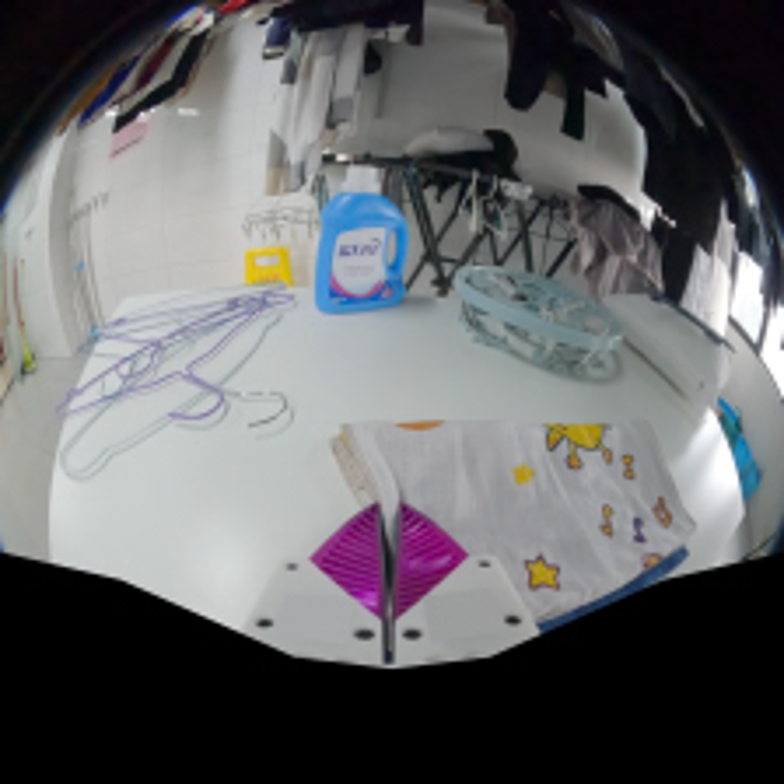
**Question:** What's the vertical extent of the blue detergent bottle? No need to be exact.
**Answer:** 21 cm

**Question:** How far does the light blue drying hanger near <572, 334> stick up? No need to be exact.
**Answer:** 8 cm

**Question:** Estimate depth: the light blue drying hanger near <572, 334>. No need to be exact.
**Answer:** 34 cm

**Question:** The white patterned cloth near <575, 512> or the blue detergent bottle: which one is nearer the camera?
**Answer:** the white patterned cloth

